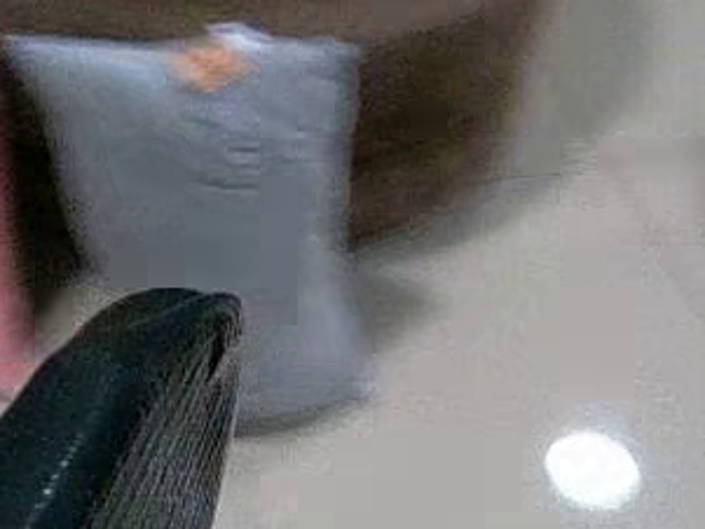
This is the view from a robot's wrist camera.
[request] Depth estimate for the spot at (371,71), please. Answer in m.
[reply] 0.887
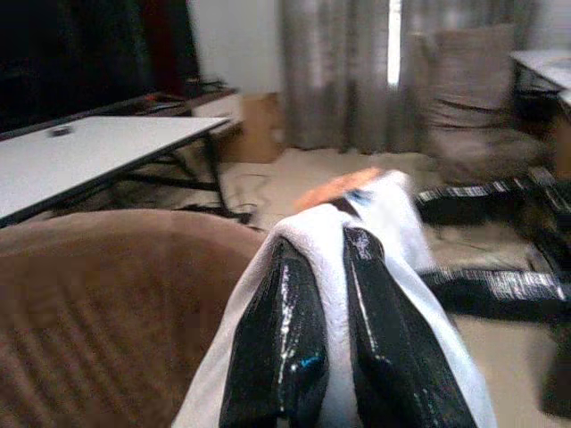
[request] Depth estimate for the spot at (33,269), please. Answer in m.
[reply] 0.517
